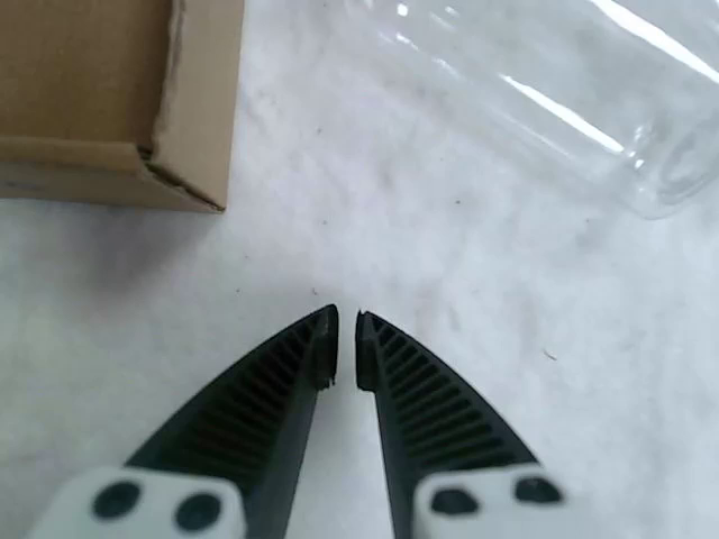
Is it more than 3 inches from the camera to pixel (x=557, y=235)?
yes
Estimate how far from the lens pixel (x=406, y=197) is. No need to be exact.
7 inches
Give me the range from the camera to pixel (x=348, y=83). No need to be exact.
7 inches
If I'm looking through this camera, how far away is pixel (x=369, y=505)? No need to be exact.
7 inches
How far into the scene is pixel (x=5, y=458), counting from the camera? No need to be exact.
7 inches
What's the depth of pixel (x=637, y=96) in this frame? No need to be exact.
8 inches
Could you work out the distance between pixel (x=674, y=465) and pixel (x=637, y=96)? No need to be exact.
5 inches
